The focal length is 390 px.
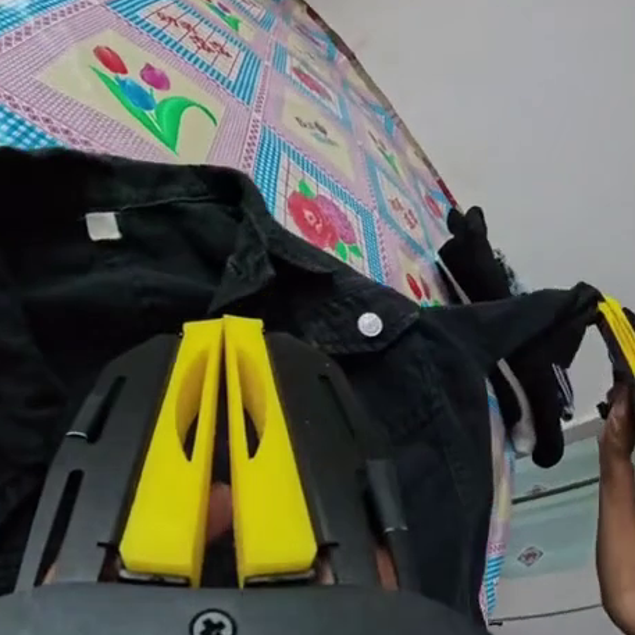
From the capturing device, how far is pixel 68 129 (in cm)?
23.5

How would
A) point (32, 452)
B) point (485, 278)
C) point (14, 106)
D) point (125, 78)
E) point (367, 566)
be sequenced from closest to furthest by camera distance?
point (367, 566) → point (32, 452) → point (14, 106) → point (125, 78) → point (485, 278)

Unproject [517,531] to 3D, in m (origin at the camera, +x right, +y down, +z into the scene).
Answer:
(1.629, 1.593, 2.625)

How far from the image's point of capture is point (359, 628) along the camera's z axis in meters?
0.047

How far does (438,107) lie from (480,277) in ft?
2.672

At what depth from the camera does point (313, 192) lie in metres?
0.517

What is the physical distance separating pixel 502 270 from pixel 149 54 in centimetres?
74.8

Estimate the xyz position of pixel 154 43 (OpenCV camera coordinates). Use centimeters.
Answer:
(-18.3, -34.5, 39.1)

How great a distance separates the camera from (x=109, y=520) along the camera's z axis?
59 mm

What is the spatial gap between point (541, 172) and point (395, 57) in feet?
2.078

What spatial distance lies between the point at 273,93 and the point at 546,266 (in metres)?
1.094

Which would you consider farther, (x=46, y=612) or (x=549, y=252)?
(x=549, y=252)

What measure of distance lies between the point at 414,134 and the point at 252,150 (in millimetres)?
1072

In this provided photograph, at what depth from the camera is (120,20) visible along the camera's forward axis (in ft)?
1.184

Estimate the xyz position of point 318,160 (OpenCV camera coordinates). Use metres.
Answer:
(0.009, -0.244, 0.593)

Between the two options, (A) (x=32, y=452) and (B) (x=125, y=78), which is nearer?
(A) (x=32, y=452)

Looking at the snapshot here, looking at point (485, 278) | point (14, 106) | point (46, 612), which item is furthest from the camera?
point (485, 278)

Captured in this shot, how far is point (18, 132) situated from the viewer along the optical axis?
19.7cm

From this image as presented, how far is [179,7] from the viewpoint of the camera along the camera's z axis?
51.8 centimetres

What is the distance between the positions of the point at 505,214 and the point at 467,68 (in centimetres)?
50.4

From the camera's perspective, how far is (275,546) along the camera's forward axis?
0.064 m

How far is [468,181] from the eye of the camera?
1.286m

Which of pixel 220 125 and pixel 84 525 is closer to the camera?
pixel 84 525
